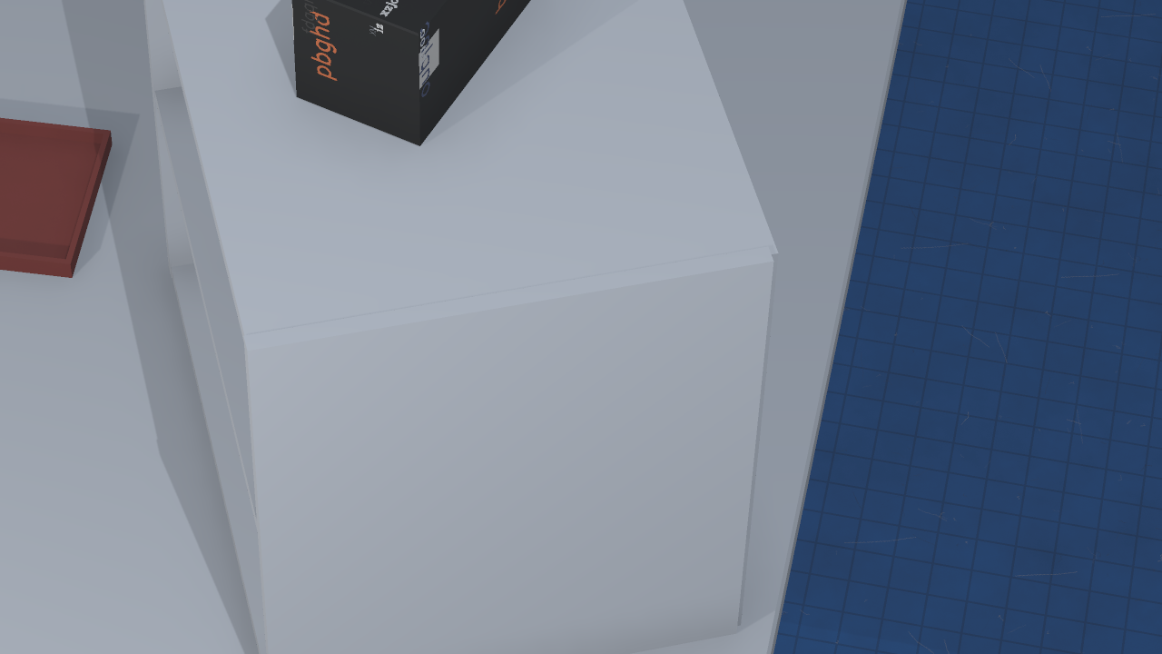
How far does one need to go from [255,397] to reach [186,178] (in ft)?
0.84

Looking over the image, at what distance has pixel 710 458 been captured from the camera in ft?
5.58

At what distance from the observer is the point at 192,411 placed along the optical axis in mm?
1902

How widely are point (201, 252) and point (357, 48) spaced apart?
0.21 metres

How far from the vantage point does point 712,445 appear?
66.64 inches

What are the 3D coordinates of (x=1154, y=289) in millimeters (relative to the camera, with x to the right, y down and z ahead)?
(458, -30, 2860)

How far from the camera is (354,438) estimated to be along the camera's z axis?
1623 millimetres

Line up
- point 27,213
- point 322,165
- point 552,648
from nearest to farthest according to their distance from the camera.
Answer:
point 322,165, point 552,648, point 27,213

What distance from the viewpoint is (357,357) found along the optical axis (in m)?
1.58

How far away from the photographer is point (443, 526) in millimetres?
1689

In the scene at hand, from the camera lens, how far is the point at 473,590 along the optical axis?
68.26 inches

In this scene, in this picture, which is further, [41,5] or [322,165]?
[41,5]

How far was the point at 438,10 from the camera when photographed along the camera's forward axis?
5.239 ft

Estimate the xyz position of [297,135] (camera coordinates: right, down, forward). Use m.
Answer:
(-0.130, -0.088, 1.644)

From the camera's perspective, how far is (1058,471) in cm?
273.7

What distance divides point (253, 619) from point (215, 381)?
0.16 m

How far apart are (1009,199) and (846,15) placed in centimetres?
83.7

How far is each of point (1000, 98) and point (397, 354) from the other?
1.49 meters

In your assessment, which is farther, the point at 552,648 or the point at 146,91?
the point at 146,91

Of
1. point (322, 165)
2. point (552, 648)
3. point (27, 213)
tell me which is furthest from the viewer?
point (27, 213)

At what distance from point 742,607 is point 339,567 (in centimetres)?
22.9

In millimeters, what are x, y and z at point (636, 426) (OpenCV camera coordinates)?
(26, 46, 1667)
